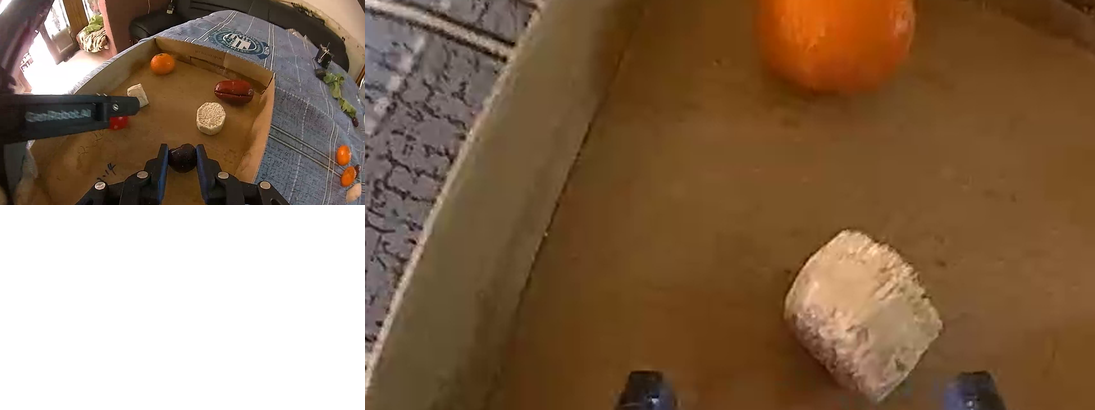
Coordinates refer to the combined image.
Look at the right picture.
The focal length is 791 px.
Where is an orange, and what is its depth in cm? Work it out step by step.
Position in the image: (836, 13)
Endpoints: (757, 16), (916, 16)
Size in pixels = 916 − 757 = 159 px
Actual size ≈ 3.4 cm
Distance = focal length × actual size / size in pixels = 791 × 3.4 / 159 = 16.9 cm
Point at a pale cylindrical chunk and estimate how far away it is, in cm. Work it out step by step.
Position in the image: (861, 312)
Endpoints: (808, 258), (916, 365)
Size in pixels = √((916 − 808)² + (365 − 258)²) = 152 px
Actual size ≈ 2.6 cm
Distance = focal length × actual size / size in pixels = 791 × 2.6 / 152 = 13.5 cm
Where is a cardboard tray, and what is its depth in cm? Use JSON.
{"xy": [458, 208], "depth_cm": 11.0}
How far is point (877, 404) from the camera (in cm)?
14.6
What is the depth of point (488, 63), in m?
0.153
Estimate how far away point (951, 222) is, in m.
0.170
